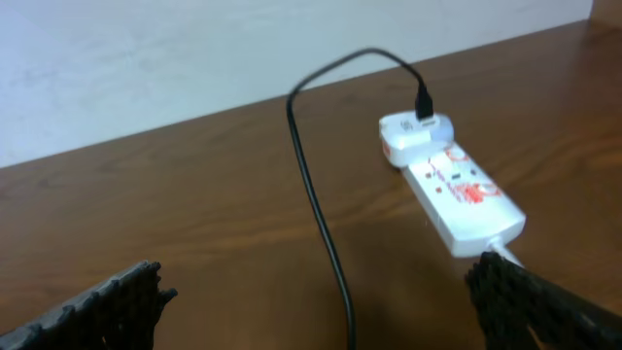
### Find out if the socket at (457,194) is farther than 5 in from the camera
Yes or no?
Yes

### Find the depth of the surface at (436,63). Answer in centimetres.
It's roughly 54.9 cm from the lens.

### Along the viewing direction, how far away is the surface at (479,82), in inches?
It's about 18.4 in away.

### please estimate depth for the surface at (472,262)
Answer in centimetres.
Estimated at 25.1 cm.

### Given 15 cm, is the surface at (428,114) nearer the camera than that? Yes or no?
No

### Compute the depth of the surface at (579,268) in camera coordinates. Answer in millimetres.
It's roughly 229 mm from the lens.

